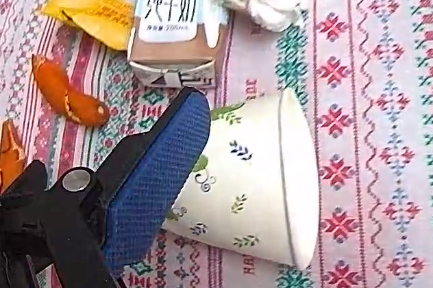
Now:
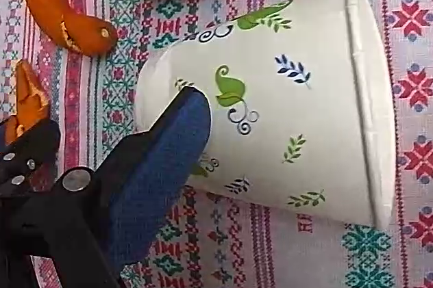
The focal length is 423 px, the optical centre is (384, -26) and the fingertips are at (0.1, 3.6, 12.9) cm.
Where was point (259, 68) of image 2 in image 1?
[218, 148]
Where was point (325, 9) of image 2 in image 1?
[265, 112]
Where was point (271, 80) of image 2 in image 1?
[226, 157]
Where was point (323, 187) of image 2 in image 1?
[257, 233]
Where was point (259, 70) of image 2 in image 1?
[218, 149]
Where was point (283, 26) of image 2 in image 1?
[237, 121]
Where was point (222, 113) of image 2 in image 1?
[191, 177]
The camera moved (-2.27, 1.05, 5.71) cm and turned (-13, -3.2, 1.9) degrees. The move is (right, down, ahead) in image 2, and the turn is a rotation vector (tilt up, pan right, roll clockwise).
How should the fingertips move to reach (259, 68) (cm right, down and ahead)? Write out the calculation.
Match in image 1: (218, 148)
Lens distortion: too large to triangulate
Depth by eye: about 12.0 cm
Right of the camera: about -3.7 cm
Down from the camera: about 2.8 cm
From the fingertips = (right, down, depth) - fingertips = (-3.7, 2.8, 12.0) - (0.1, 3.6, 12.9) = (-3.8, -0.8, -0.9) cm
Between the fingers? maybe
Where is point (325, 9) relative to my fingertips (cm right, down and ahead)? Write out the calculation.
Match in image 1: (265, 112)
Lens distortion: too large to triangulate
Depth by eye: about 12.8 cm
Right of the camera = (x - centre x) * depth / focal length = (325 - 384) * 12.8 / 423 = -1.8 cm
Down from the camera = (y - centre y) * depth / focal length = (9 - (-26)) * 12.8 / 423 = 1.1 cm
From the fingertips = (right, down, depth) - fingertips = (-1.8, 1.1, 12.8) - (0.1, 3.6, 12.9) = (-1.9, -2.5, -0.1) cm
Between the fingers? no
